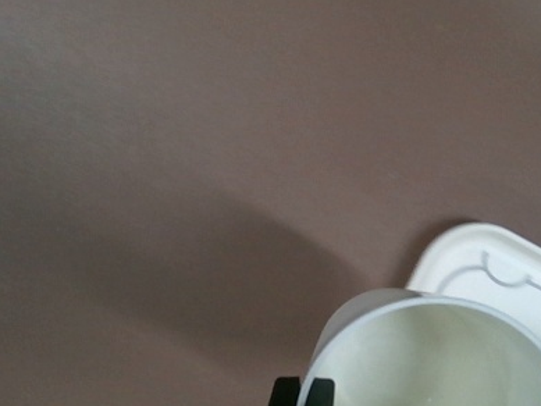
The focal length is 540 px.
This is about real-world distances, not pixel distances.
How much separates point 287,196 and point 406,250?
0.222 feet

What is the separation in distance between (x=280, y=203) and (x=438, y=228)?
8.3 centimetres

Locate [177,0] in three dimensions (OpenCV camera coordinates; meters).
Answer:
(-0.046, -0.102, 0.283)

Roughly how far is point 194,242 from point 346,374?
10.4 cm

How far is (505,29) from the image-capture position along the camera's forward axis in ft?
0.90

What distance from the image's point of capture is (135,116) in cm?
28.1

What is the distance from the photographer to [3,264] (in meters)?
0.28

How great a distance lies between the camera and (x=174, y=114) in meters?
0.28

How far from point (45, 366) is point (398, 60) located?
23.6cm

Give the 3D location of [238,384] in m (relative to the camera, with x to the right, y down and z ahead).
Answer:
(-0.016, 0.092, 0.273)

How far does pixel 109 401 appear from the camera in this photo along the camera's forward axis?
0.28m

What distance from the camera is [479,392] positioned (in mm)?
185

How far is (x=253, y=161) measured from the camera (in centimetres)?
27.8

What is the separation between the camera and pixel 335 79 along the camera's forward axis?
0.28 metres

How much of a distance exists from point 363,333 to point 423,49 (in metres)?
0.15

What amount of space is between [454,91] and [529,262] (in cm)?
9.8

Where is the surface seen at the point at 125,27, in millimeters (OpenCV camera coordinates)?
(-71, -88, 284)

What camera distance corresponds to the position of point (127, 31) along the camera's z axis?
0.930ft
